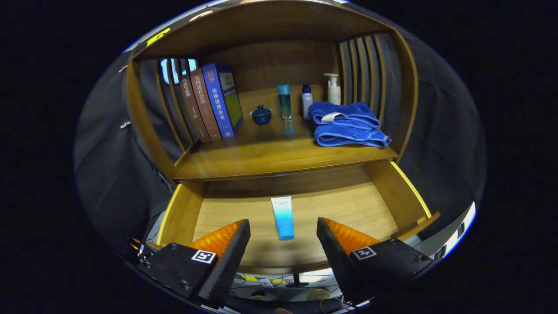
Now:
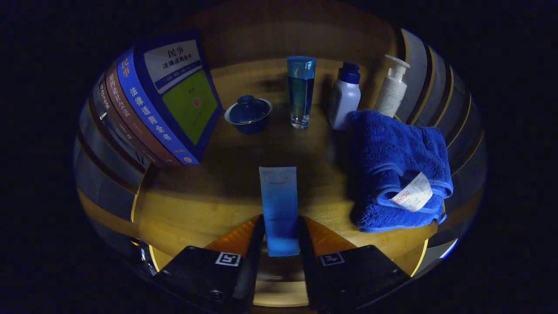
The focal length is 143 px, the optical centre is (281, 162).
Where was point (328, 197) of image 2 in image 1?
[302, 137]
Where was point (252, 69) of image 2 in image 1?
[261, 95]
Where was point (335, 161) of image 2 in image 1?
[305, 128]
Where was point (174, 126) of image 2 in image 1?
[226, 113]
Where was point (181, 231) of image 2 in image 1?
[221, 159]
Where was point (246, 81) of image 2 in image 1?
[258, 101]
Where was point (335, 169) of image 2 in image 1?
[305, 130]
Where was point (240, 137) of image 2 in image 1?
[257, 126]
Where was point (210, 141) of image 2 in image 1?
[239, 129]
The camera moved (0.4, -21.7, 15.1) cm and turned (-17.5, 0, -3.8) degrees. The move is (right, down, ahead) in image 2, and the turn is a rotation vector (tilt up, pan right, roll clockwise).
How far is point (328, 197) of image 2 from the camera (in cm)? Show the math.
Same point in image 1: (302, 137)
Lens distortion: too large to triangulate
Estimated depth ≈ 16.0 cm
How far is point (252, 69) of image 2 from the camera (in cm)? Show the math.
Same point in image 1: (261, 95)
Lens distortion: too large to triangulate
Estimated depth ≈ 20.8 cm
